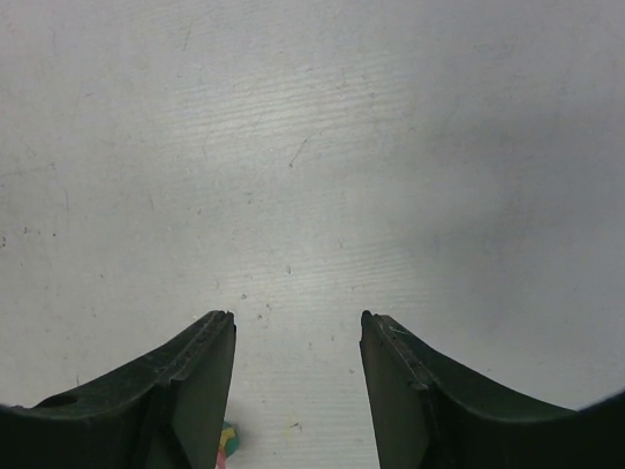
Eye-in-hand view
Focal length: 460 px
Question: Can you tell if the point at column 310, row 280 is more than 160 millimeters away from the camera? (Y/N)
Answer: Y

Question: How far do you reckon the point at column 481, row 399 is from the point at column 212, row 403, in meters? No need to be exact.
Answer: 0.07 meters

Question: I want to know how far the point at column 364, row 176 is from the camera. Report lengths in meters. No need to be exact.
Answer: 0.28 meters

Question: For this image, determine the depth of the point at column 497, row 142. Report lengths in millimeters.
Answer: 259 millimeters

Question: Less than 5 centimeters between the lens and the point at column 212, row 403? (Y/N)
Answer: N

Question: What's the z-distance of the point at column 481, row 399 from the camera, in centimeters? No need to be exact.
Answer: 7 centimeters

